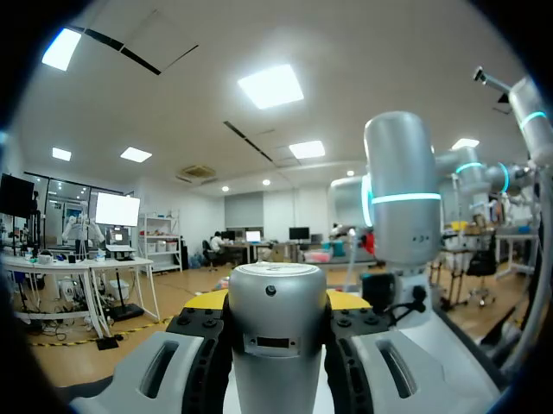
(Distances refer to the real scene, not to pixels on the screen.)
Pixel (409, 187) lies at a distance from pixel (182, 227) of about 570.4 cm.
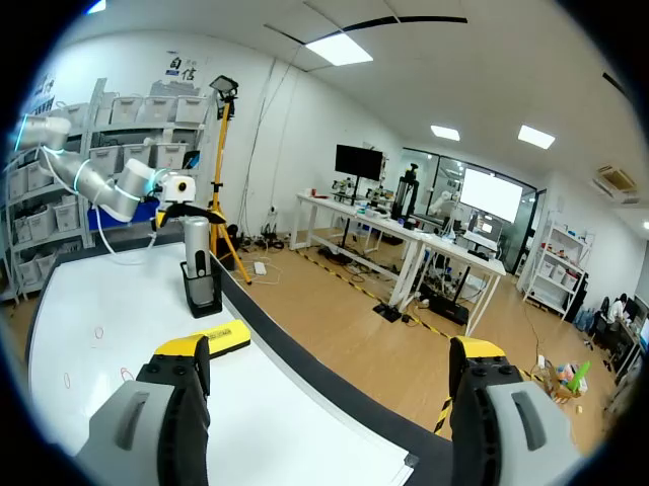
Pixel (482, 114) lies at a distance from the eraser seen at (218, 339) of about 402.4 cm.
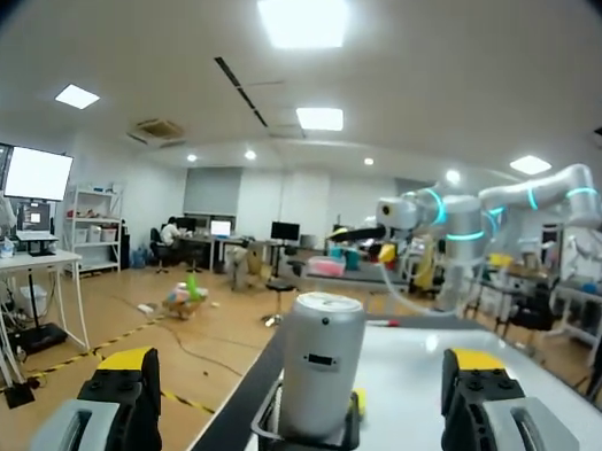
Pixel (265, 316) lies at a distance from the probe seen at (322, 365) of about 280.3 cm.
